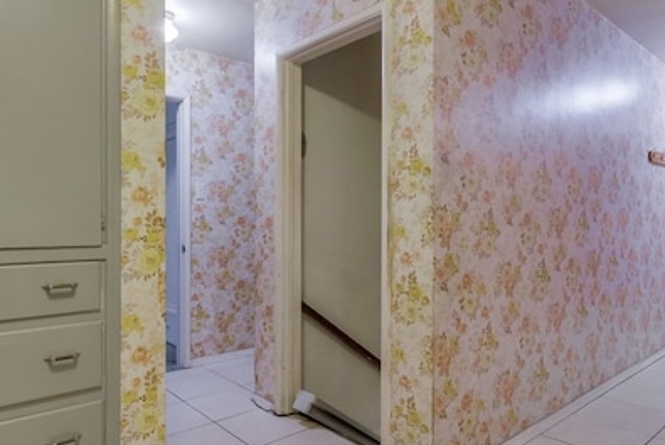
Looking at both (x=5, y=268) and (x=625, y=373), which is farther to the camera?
(x=625, y=373)

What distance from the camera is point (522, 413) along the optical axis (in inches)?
94.4

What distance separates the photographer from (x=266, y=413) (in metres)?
2.72

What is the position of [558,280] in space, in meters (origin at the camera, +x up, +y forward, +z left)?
(-0.33, 2.66, -1.25)

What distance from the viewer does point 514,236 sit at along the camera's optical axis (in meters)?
2.35

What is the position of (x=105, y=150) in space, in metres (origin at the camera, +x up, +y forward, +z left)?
(0.21, 1.43, 0.69)

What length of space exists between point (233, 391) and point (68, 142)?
2.18m

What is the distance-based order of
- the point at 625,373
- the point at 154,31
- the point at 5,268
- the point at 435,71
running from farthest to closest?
the point at 625,373
the point at 435,71
the point at 154,31
the point at 5,268

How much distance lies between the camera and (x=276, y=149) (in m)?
2.74

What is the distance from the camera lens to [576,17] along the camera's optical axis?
2.88 metres

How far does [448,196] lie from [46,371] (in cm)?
155

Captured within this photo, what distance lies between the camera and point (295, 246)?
2.72m

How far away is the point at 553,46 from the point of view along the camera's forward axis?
2664mm

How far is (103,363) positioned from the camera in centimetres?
141

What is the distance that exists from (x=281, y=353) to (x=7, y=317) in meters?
1.62

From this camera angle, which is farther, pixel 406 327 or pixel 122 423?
pixel 406 327

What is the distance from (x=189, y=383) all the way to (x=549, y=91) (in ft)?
9.50

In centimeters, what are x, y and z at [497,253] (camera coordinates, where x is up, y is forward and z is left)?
(-15, 224, -77)

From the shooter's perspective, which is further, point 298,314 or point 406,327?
point 298,314

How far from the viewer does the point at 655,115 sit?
3932mm

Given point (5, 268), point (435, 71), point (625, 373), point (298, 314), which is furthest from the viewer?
point (625, 373)

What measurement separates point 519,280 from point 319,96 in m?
1.56

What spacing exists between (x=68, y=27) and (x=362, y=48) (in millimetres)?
2088
